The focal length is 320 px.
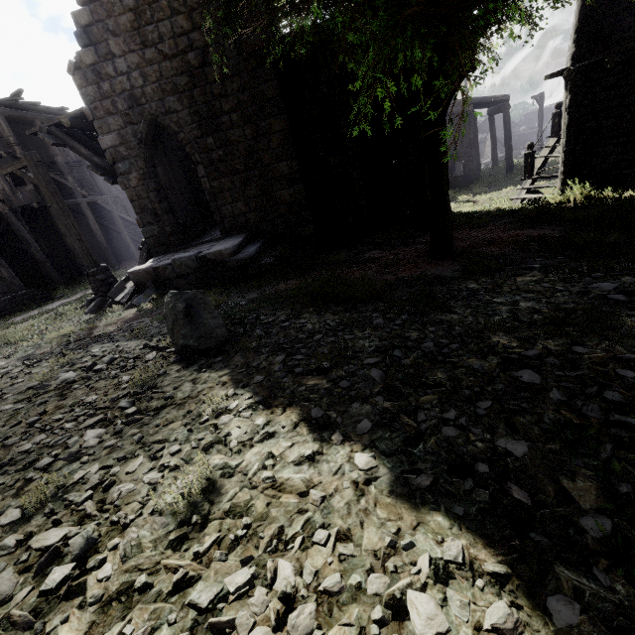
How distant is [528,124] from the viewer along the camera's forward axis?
5906 centimetres

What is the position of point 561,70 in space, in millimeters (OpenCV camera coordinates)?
(7390, -7480, 9633)

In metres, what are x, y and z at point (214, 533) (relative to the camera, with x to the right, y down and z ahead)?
(-0.65, 1.36, 2.01)

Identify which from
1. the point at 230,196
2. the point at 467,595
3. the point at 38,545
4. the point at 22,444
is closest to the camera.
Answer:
the point at 467,595

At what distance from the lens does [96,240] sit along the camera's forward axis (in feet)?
80.5

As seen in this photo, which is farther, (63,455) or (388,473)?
(63,455)

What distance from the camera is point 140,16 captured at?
8812 mm

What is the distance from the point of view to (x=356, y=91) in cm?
1023

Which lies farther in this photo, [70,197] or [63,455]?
[70,197]

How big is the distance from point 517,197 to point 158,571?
52.1 feet

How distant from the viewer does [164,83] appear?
9469 mm

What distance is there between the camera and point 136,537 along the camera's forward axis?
6.76 feet

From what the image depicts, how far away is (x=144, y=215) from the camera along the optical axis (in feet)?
36.7

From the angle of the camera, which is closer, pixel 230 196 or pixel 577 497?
pixel 577 497

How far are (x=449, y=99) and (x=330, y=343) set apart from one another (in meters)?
10.4

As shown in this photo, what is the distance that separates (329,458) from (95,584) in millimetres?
1566

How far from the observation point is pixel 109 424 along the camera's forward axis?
11.1 ft

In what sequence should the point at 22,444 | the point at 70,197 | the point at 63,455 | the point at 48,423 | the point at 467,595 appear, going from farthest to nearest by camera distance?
the point at 70,197
the point at 48,423
the point at 22,444
the point at 63,455
the point at 467,595

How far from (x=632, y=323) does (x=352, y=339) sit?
301 centimetres

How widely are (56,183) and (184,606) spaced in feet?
95.7

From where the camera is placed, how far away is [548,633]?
1335 millimetres

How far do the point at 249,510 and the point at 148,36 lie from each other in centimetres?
1233

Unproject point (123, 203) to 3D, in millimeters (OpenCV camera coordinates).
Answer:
(-16973, -9940, 27781)
